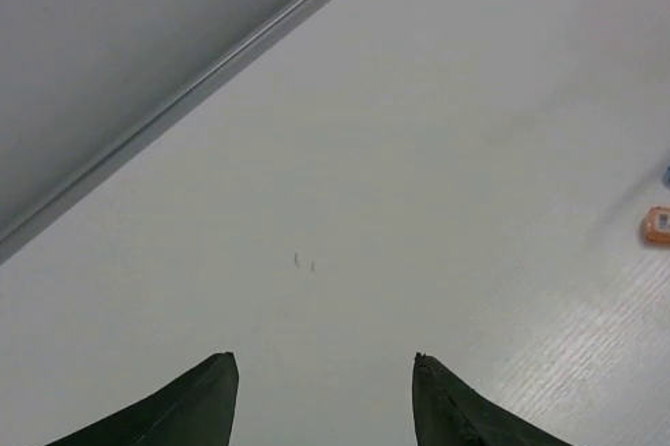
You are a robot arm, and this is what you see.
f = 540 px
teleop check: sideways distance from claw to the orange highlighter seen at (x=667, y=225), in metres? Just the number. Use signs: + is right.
+0.249
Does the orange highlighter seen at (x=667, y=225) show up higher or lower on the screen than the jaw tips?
higher
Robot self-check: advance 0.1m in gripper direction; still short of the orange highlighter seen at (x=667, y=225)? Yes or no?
yes
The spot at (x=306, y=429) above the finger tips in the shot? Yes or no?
no
